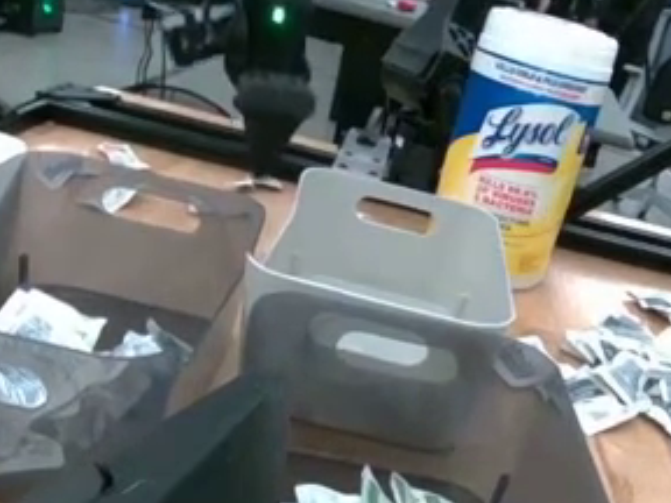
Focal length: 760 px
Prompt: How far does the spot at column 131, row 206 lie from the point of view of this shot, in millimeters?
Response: ~462mm

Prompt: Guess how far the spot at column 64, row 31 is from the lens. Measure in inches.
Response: ~184.9in

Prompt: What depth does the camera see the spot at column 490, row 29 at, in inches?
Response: ~22.6in

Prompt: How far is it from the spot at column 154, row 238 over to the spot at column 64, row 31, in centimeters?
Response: ~467.8cm

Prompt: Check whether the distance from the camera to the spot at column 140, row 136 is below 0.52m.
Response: Nope

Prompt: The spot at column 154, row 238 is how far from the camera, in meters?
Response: ~0.458m

